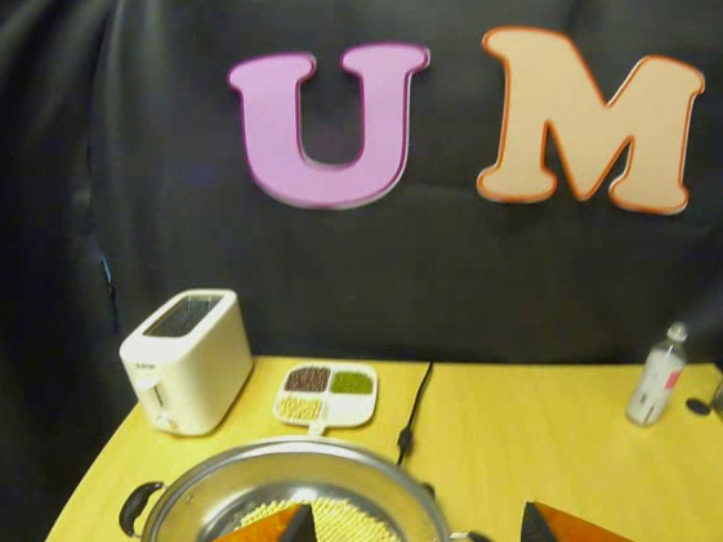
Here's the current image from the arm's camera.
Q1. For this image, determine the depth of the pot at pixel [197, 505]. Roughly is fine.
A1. 13in

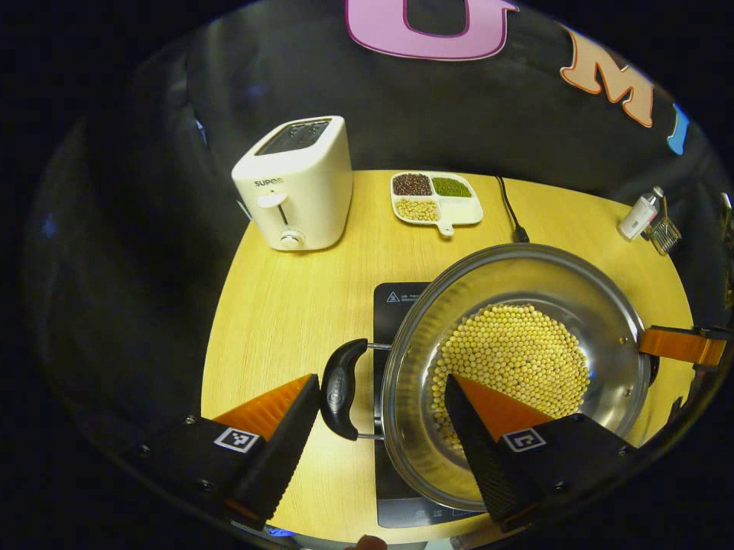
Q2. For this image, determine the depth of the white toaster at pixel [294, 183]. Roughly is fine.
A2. 9in

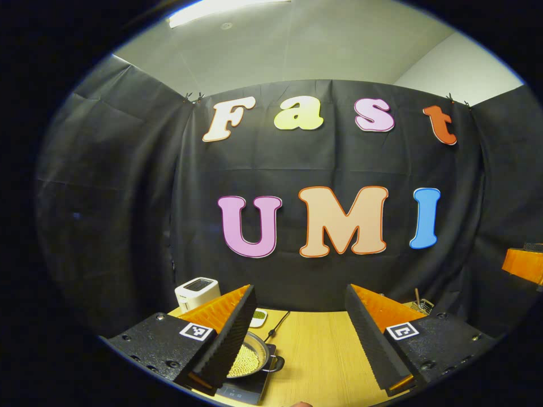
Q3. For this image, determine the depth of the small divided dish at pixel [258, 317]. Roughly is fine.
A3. 24in

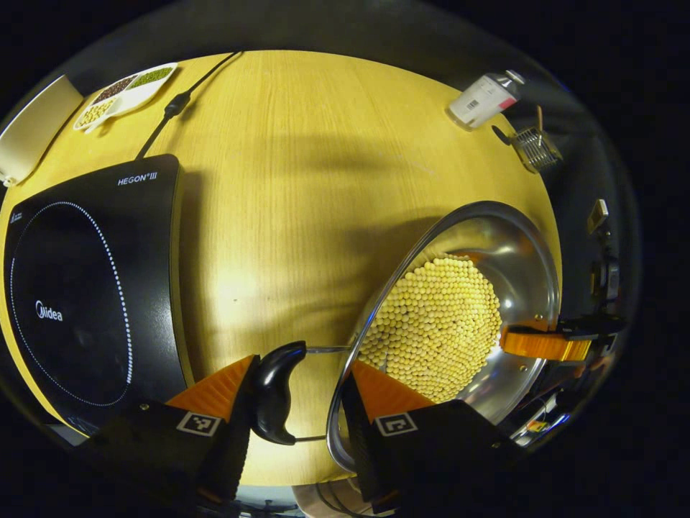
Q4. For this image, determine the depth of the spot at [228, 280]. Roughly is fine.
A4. 6in

